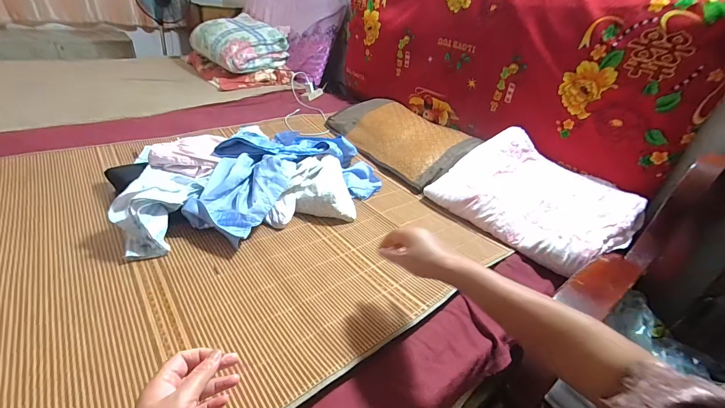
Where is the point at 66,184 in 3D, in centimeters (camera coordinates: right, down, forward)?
(-74.1, -4.8, 81.9)

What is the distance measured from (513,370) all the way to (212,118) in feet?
4.119

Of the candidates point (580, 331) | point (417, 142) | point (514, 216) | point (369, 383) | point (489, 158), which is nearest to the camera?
point (580, 331)

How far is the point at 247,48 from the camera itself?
1621mm

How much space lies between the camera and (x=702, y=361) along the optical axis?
717 mm

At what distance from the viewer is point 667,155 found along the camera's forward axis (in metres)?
0.817

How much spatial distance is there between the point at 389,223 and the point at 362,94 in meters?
0.984

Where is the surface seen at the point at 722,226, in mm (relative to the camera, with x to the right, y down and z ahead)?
(830, 53, 755)

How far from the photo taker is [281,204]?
81.0 centimetres

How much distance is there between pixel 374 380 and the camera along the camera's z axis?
481mm

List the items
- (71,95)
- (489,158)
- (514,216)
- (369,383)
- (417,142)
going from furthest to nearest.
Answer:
1. (71,95)
2. (417,142)
3. (489,158)
4. (514,216)
5. (369,383)

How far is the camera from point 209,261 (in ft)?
2.147

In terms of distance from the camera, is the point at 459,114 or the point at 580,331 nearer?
the point at 580,331

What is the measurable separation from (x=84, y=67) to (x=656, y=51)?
237.0 centimetres

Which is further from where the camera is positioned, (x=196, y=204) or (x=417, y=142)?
(x=417, y=142)

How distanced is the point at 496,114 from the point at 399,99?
1.497 ft

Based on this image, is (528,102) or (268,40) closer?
(528,102)

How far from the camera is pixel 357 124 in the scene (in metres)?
1.288

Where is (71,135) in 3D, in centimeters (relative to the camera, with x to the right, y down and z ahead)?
(-105.5, -24.8, 118.5)

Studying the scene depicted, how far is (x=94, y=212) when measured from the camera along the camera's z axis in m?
0.741

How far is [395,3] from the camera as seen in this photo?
1.293 metres

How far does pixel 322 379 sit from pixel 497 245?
517mm

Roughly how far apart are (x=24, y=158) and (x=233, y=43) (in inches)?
39.75
